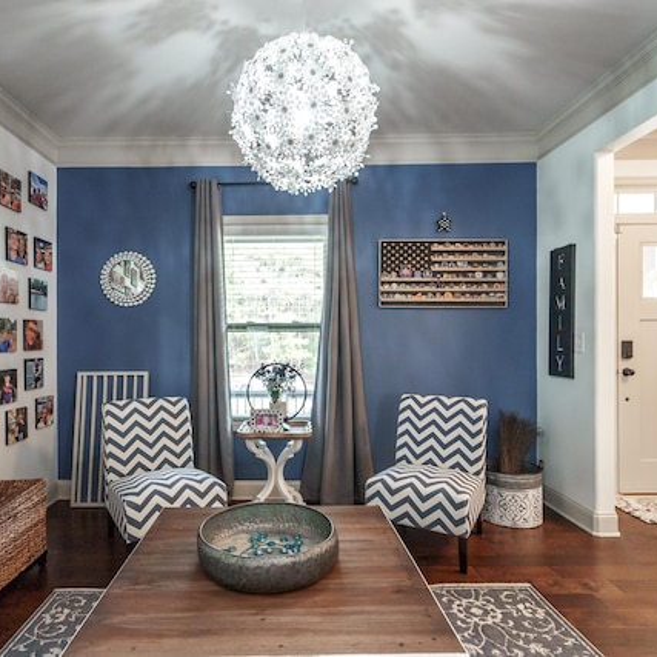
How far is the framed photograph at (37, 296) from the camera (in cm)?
371.7
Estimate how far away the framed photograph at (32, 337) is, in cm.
362.1
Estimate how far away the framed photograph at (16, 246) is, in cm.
340.8
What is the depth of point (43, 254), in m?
3.793
